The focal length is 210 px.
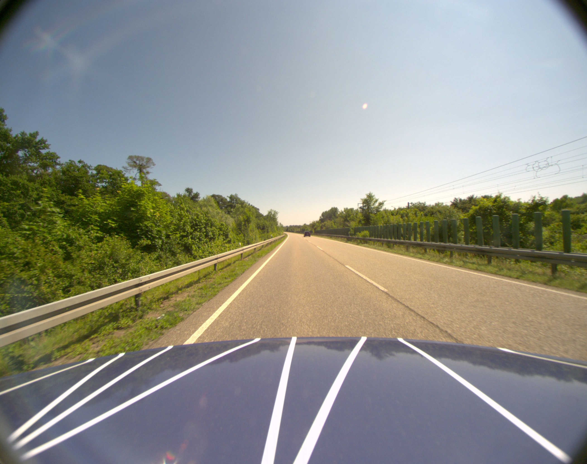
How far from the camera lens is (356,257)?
12.4m

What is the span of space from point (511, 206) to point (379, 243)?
9154mm

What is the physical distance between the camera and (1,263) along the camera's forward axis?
581 centimetres

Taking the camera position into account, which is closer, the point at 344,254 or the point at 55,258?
the point at 55,258

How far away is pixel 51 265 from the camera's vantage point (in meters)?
5.24

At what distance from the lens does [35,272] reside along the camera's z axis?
5.30 metres

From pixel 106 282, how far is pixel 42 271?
148 centimetres

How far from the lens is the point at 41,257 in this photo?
5.34 m

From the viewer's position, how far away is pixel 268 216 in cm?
5813

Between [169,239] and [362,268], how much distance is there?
10086mm

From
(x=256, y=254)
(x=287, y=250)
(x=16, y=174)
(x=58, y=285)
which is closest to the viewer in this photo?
(x=58, y=285)

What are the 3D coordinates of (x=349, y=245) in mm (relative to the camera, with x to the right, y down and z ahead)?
(5815, 1184, 22028)

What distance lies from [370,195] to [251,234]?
60.7ft

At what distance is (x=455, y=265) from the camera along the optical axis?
8635 millimetres

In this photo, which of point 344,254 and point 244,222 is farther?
point 244,222

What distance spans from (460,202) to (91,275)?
224 feet

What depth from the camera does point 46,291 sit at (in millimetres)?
5111

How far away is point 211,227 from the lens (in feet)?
49.7

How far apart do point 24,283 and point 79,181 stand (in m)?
40.1

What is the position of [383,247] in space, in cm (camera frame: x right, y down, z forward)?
(763, 114, 1771)

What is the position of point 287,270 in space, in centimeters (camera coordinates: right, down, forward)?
(-29, 158, 906)

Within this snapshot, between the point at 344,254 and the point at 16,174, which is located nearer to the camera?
the point at 344,254

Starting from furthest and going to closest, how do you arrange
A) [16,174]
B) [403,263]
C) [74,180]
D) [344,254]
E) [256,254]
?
[74,180], [16,174], [256,254], [344,254], [403,263]
